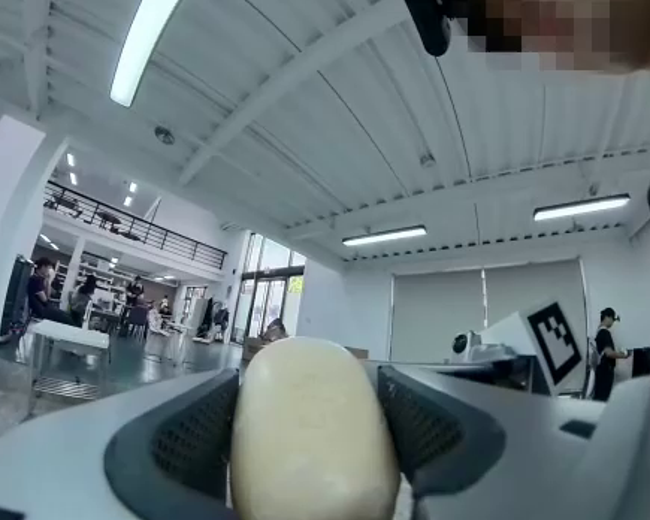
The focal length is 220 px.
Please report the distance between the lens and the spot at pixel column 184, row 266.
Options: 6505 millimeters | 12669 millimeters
6505 millimeters
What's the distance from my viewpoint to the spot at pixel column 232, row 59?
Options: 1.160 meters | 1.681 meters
1.160 meters
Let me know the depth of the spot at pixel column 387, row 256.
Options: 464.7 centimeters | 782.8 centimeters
464.7 centimeters
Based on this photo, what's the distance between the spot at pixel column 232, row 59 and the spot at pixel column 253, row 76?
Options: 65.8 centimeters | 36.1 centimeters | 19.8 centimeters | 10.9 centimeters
19.8 centimeters
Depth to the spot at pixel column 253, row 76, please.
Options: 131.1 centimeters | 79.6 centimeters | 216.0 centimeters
131.1 centimeters
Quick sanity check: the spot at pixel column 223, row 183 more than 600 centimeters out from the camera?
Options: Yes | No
No
